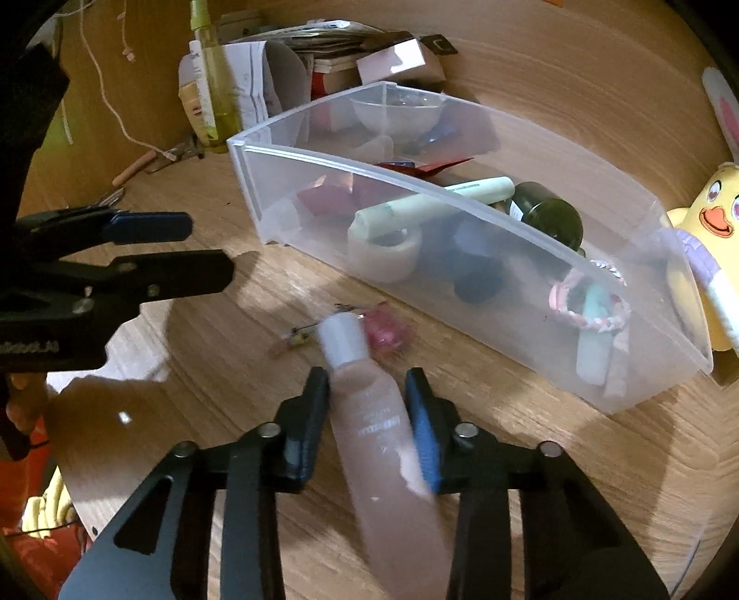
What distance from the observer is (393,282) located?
148mm

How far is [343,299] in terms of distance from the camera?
15.9 centimetres

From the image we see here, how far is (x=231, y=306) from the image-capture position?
0.515ft

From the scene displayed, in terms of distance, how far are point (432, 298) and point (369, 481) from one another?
0.291 feet

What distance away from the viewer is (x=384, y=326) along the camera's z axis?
144 millimetres

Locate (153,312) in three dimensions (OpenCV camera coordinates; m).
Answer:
(-0.142, 0.004, 0.154)

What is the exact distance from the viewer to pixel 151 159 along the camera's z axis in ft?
0.995

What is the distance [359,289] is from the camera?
162 mm

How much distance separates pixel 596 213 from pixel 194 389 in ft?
1.015

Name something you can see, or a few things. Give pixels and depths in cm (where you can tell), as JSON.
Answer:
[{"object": "small yellow charm", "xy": [298, 339], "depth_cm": 14.4}, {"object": "clear plastic bin", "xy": [323, 184]}, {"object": "pink trinket", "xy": [385, 330], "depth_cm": 14.2}, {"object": "white cap", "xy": [344, 339], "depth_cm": 12.4}]

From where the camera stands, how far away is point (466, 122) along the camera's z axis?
186 millimetres

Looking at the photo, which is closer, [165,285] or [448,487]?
[448,487]

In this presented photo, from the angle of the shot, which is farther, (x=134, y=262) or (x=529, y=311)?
(x=529, y=311)

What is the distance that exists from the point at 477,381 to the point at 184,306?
17.6cm

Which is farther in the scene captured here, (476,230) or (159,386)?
(159,386)

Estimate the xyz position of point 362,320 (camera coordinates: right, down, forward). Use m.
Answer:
(-0.001, 0.006, 0.135)

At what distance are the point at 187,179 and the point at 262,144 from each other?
21.9 cm

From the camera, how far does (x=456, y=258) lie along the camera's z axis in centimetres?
10.8
